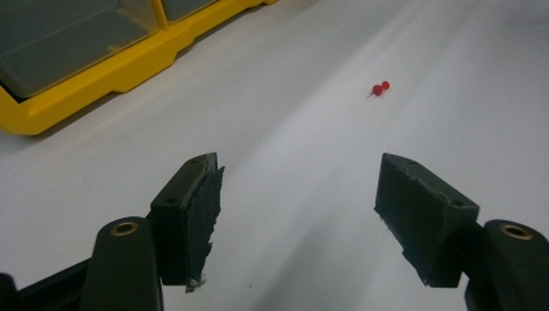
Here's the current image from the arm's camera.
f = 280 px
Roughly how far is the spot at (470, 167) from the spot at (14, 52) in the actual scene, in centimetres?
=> about 30.9cm
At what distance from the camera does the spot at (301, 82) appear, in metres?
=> about 0.244m
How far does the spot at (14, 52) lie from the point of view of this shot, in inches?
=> about 6.9in
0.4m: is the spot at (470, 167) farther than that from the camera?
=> no
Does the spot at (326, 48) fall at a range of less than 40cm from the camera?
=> yes
